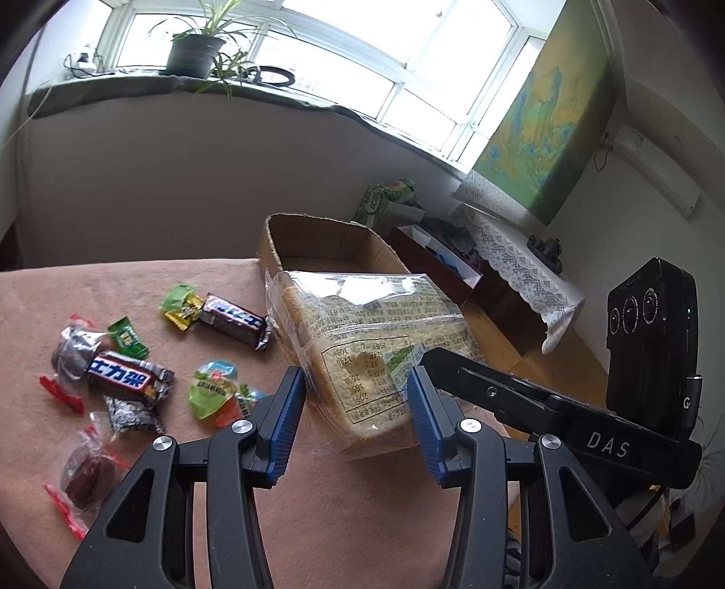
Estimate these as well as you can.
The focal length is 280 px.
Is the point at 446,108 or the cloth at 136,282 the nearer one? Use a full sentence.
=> Checking the point at 446,108 against the cloth at 136,282, the one with less depth is the cloth at 136,282.
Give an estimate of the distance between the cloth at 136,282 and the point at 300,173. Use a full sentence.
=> The vector from the cloth at 136,282 to the point at 300,173 has a length of 606 millimeters.
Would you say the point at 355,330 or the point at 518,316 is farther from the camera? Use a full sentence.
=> Between the point at 518,316 and the point at 355,330, the one that lies farther from the camera is the point at 518,316.
